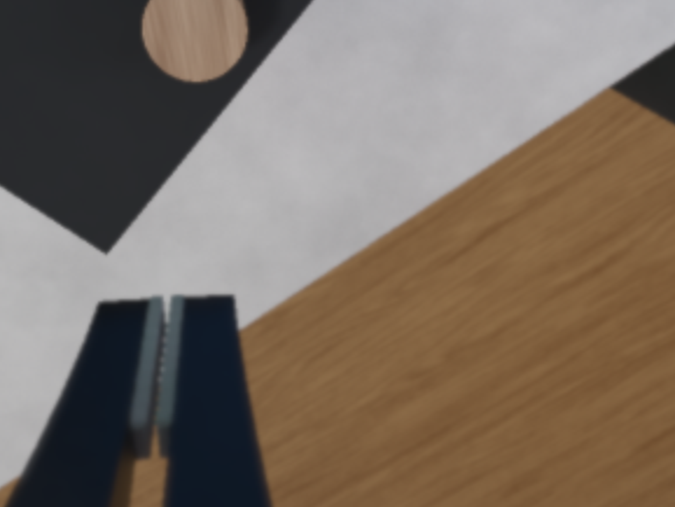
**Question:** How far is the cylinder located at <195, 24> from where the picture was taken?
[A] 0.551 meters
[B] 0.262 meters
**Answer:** B

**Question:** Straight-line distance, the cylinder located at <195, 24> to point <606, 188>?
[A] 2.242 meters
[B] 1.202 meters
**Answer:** B

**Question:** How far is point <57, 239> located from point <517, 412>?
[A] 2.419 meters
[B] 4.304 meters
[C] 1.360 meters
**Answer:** C

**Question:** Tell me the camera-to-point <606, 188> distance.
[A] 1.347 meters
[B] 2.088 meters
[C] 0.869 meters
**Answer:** A

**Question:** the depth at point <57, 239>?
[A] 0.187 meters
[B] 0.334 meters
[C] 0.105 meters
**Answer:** B

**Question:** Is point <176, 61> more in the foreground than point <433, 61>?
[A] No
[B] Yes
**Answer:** B

